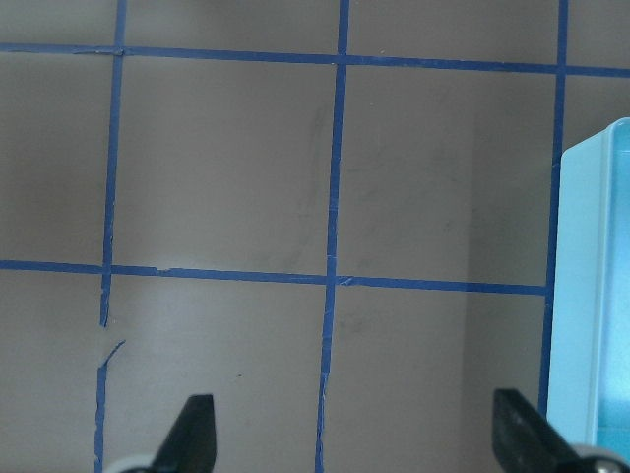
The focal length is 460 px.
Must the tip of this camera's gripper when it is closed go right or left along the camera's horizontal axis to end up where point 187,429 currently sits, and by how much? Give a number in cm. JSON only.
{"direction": "left", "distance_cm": 4.6}

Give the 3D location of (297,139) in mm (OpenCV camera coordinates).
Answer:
(-21, -105, 495)

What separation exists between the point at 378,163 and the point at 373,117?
1.93 inches

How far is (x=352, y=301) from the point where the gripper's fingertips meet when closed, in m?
0.338

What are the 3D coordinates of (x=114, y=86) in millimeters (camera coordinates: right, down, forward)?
(-220, -164, 498)

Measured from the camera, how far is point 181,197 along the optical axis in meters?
0.498

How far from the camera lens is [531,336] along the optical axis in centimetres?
49.5

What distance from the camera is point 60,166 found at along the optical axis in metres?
0.500

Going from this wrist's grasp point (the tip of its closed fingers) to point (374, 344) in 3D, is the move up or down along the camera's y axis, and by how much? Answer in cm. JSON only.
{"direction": "down", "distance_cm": 5.9}

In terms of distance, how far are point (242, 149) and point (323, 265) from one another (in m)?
0.153

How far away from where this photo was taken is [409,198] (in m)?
0.494

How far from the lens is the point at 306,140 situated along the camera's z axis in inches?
19.50

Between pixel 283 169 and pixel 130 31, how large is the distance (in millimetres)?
224

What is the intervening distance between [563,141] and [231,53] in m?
0.369

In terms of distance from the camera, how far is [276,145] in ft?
1.627

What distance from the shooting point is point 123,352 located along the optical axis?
0.502 m

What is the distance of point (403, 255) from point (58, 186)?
15.10 inches

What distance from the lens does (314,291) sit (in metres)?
0.497

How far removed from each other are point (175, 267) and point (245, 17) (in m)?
0.281

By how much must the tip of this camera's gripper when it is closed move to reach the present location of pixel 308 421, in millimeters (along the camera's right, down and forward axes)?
(-21, 144, 339)

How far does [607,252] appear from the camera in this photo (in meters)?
0.394

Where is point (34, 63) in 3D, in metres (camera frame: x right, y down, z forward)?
(-0.309, -0.189, 0.499)
